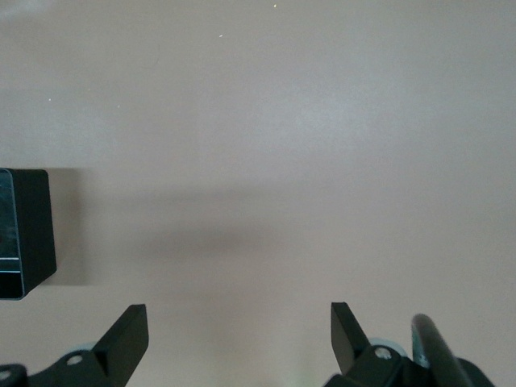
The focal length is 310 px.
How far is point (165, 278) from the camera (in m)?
0.661
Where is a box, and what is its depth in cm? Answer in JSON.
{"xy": [28, 234], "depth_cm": 56.6}
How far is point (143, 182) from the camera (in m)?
0.632
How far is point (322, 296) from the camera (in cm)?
65.4
